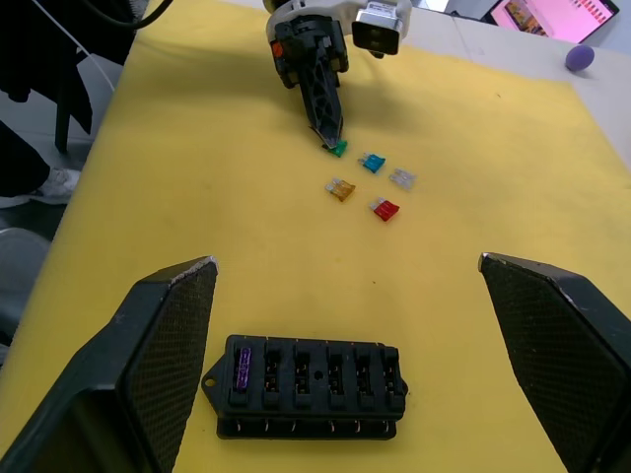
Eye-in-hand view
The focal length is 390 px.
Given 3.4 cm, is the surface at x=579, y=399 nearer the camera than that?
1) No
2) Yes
1) No
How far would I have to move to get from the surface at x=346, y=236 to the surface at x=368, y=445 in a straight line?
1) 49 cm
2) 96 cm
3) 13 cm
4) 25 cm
3) 13 cm
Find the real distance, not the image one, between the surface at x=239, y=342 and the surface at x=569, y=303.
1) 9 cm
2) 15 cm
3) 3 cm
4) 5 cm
2) 15 cm
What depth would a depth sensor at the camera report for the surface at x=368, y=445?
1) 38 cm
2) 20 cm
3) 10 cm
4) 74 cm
2) 20 cm
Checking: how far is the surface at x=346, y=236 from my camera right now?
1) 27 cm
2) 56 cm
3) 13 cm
1) 27 cm
